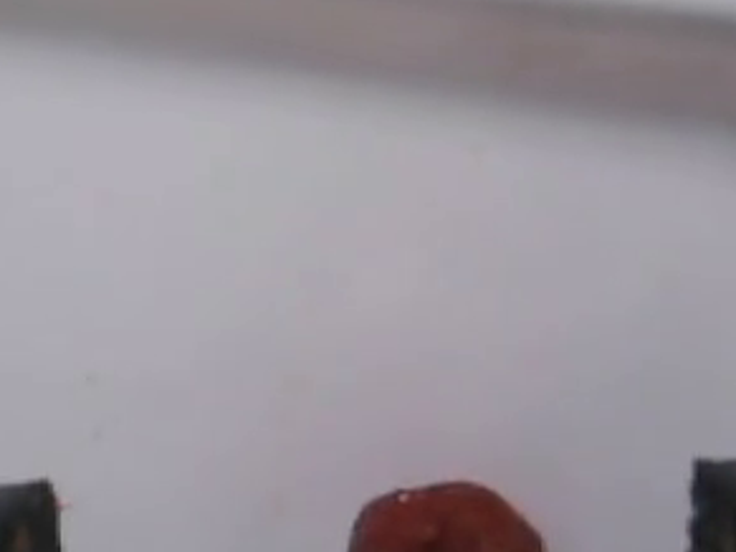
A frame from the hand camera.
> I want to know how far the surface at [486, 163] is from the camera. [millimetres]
160 millimetres.
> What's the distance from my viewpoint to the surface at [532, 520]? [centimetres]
16.4 centimetres.
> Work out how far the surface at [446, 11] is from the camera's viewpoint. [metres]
0.156 metres.
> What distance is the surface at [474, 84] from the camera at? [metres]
0.159 metres.
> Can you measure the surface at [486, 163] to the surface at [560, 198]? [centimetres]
1.0 centimetres.
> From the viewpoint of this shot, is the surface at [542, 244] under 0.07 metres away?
No.
